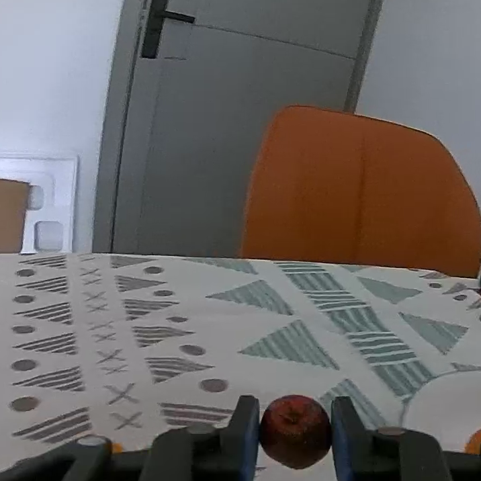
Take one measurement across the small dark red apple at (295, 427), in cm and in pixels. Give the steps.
Physical size: about 2.1 cm
Edges: (295, 395), (295, 469)
Size in pixels = 469 - 395 = 74 px
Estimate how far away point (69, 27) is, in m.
1.30
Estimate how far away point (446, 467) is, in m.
0.09
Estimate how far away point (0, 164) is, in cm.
138.9
